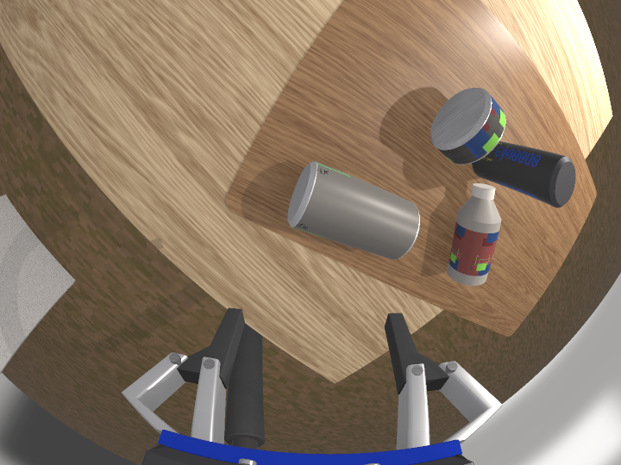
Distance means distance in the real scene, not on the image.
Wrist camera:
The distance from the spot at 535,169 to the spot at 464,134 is 84 mm.
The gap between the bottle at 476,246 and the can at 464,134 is 49 mm.
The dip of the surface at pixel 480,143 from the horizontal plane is 29°.
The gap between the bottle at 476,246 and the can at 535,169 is 5 mm.
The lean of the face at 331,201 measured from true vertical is 75°.
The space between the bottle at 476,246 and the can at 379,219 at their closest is 75 mm.
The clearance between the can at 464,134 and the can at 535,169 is 37 mm.
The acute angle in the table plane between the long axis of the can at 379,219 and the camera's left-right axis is 22°.
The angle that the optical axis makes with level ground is 66°.
